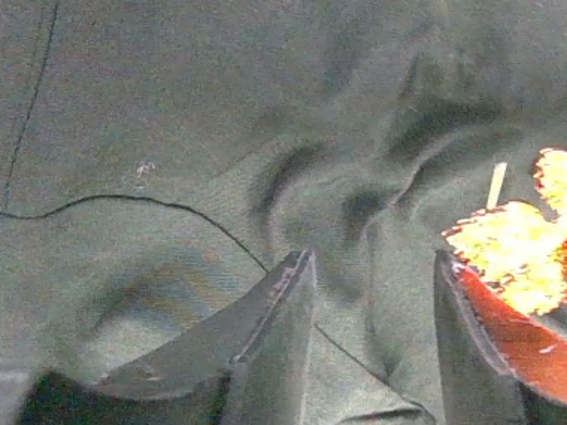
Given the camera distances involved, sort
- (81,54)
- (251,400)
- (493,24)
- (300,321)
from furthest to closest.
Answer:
(493,24), (81,54), (300,321), (251,400)

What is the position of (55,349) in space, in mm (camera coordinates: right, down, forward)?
(-69, 42, 191)

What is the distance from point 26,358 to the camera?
0.188 metres

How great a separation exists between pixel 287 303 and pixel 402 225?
3.98 inches

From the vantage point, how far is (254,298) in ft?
0.360

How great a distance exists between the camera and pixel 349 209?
0.617 ft

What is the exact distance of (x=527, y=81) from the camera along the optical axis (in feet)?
0.617

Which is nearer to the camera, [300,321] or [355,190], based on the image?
[300,321]

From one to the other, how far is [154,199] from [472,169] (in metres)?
0.106

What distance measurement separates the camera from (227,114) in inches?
6.60

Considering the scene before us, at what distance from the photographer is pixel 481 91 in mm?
185

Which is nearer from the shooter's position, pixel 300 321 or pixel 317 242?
pixel 300 321

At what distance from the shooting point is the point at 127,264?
184 mm

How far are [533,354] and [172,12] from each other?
0.393 feet

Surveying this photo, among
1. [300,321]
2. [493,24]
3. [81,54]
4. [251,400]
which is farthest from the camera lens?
[493,24]

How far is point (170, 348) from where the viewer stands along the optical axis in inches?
3.54

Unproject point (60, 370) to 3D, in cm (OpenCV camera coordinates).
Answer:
(-6.9, 4.9, 19.4)

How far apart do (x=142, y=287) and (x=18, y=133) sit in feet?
0.190

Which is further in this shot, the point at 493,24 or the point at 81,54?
the point at 493,24

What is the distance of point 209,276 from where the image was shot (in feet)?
0.623

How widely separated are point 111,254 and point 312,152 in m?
0.067

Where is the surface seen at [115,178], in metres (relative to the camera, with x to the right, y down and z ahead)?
(-0.045, -0.009, 0.165)
